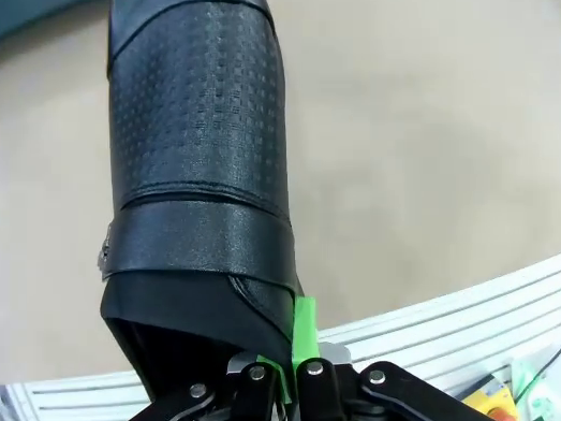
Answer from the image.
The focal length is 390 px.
I want to know how far the surface at x=52, y=25 is from the camera. Use centimeters. Return JSON.

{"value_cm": 34.6}

Which sits closer to the camera, the surface at x=54, y=352 or the surface at x=268, y=267, in this frame? Return JSON.

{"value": "surface at x=268, y=267"}

Between the surface at x=192, y=52 and the surface at x=268, y=267, how far is it (centimeters)? Return JSON.

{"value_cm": 7.7}

Let me check the distance from the surface at x=41, y=150 to the surface at x=277, y=138. Use centimeters. Return JSON.

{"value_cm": 33.6}

depth check: the surface at x=192, y=52 beyond the surface at x=41, y=150? Return JSON.

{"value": false}

The surface at x=409, y=329 and the surface at x=277, y=138: which of them is farther from the lens? Return JSON.

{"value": "surface at x=409, y=329"}

The surface at x=409, y=329 and the surface at x=54, y=352: distance (centimeters)? Return JSON.

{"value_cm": 45.1}

